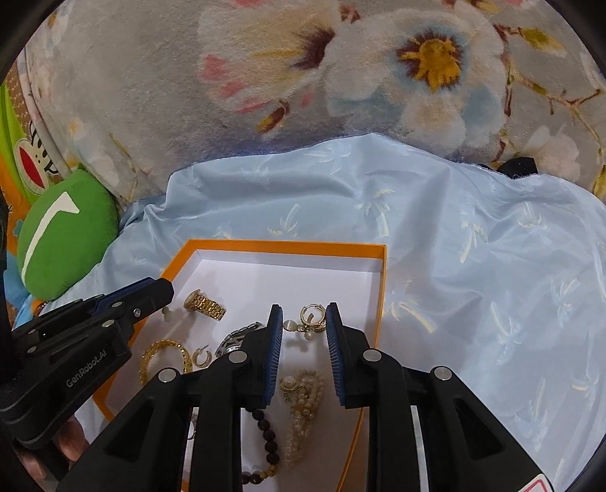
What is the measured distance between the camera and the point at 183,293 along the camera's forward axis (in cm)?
22.3

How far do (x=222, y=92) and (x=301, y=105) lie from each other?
9.9 cm

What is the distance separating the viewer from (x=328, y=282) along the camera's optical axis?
19.2 centimetres

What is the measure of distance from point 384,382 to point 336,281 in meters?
0.130

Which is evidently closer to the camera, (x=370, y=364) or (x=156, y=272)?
(x=370, y=364)

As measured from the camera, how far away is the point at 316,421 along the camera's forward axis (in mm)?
118

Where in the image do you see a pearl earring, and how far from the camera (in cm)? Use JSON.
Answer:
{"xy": [312, 318], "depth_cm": 17.2}

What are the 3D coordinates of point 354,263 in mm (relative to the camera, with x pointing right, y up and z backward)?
(41, -7, -187)

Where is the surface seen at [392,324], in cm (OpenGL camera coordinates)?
(6.2, -4.9, -15.3)

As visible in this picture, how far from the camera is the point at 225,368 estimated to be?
71 mm

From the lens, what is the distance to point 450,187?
17.1 cm

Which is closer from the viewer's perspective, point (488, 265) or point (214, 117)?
point (488, 265)

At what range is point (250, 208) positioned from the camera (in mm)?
267

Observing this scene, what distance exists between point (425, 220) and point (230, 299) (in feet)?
0.600

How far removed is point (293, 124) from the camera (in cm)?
25.1

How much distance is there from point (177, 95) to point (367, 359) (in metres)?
0.345

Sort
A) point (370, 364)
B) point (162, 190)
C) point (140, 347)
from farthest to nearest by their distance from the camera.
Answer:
point (162, 190) → point (140, 347) → point (370, 364)

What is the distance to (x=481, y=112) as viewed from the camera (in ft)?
0.566

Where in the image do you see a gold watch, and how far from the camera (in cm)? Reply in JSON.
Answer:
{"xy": [204, 302], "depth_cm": 19.7}
